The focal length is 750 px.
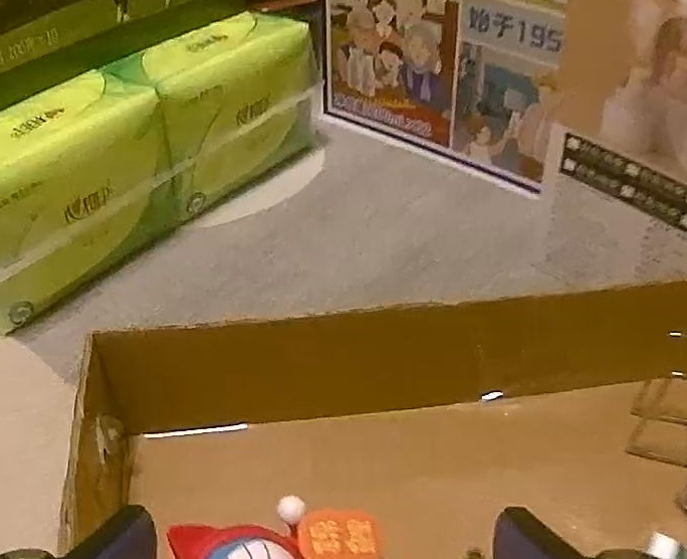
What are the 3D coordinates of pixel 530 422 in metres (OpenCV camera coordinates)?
(0.086, 0.065, 0.331)

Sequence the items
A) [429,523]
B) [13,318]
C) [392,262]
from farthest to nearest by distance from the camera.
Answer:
[392,262], [13,318], [429,523]

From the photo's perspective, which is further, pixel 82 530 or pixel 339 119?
pixel 339 119

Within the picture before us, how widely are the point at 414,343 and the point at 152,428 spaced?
0.398ft

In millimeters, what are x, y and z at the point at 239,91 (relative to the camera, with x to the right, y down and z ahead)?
(-63, -116, 448)

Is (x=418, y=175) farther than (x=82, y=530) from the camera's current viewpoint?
Yes

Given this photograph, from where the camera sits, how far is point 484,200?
48.6 cm

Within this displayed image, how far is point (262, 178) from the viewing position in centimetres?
50.5

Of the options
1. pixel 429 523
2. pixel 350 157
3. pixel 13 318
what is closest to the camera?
pixel 429 523

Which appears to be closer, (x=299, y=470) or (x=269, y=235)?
(x=299, y=470)

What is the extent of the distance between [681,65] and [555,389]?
163mm

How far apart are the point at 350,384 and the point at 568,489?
0.106 metres

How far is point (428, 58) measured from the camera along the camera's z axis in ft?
1.628

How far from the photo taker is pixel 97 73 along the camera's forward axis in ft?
1.383

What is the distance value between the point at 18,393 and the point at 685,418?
1.078ft

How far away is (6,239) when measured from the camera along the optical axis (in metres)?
0.350

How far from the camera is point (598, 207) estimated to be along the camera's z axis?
37.8cm

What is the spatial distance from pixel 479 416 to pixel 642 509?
8.6 cm

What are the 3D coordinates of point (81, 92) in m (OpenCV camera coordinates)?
(-0.148, -0.108, 0.402)

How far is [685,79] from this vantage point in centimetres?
30.8

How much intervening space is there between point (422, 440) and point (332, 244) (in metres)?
0.158

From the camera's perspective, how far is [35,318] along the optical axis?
1.285 feet

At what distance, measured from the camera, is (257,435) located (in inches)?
12.77
